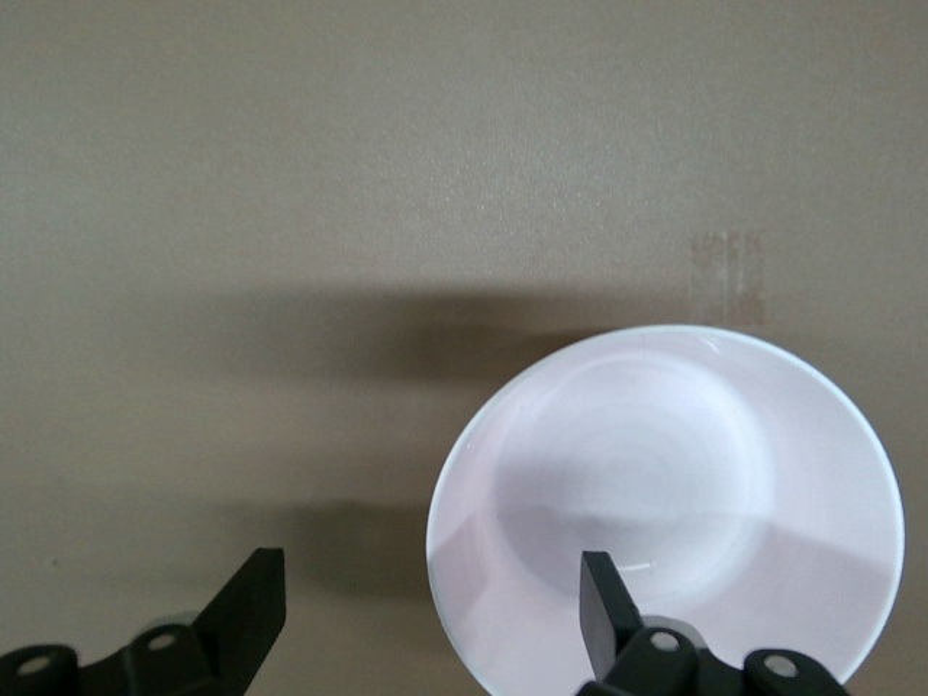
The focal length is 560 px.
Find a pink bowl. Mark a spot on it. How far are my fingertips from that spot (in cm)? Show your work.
Where the fingertips would meet: at (433, 566), depth: about 16.4 cm
Pink bowl: at (659, 495), depth: about 18.5 cm
Ahead = object depth - fingertip depth = 18.5 - 16.4 = 2.1 cm
Right of the fingertips: about 7.3 cm
Down from the fingertips: about -1.6 cm
Total distance = sqrt(ahead^2 + right^2 + down^2) = sqrt(2.1^2 + 7.3^2 + (-1.6)^2) = 7.8 cm
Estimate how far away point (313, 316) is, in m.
0.183
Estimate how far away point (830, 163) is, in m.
0.166
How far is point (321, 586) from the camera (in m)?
0.199
